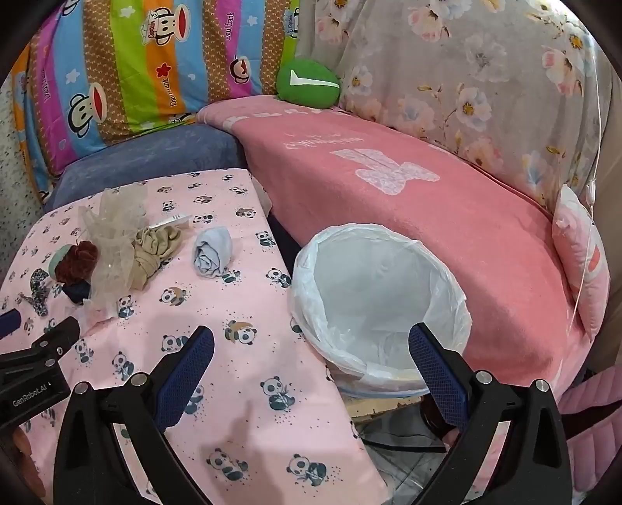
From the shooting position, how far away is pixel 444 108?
0.724m

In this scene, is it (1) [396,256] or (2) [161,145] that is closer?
(1) [396,256]

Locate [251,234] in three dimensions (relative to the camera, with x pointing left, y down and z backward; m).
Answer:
(0.095, -0.042, -0.367)

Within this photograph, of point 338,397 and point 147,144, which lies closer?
point 338,397

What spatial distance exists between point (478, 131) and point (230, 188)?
0.909 meters

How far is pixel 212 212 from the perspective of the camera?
0.396m

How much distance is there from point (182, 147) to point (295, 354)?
0.780 meters

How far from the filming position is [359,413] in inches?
16.21

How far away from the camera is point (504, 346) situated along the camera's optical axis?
293 mm

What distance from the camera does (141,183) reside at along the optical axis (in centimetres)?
45.6

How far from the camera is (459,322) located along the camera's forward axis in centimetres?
28.4

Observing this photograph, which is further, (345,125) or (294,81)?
(294,81)

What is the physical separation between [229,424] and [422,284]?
0.355 m

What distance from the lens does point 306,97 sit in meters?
1.053

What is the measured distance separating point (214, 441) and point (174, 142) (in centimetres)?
92.2

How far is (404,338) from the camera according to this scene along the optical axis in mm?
429

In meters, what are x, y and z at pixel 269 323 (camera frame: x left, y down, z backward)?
(0.049, 0.069, -0.262)
